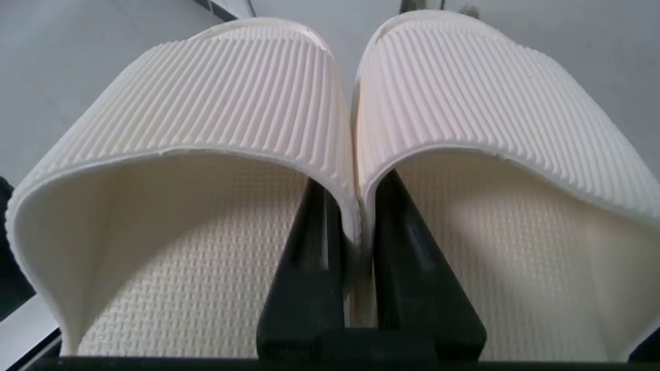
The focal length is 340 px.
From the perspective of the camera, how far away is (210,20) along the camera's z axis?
4.422ft

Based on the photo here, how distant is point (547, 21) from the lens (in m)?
0.22

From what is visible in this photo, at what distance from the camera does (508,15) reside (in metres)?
0.24

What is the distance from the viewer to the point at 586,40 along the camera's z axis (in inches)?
8.48

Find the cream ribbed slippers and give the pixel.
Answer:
(228, 113)

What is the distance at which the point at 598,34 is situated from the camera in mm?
208
